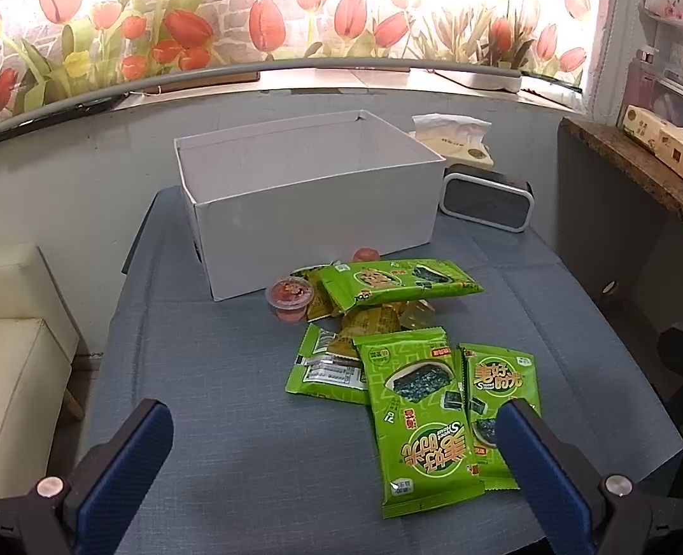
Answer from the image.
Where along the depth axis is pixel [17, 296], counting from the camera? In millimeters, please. 662
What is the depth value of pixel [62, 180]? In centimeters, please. 63.6
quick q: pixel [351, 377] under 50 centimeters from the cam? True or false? true
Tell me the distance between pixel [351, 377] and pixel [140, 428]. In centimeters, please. 24.8
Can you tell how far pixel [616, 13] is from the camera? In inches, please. 22.4
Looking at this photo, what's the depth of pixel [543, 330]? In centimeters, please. 39.3
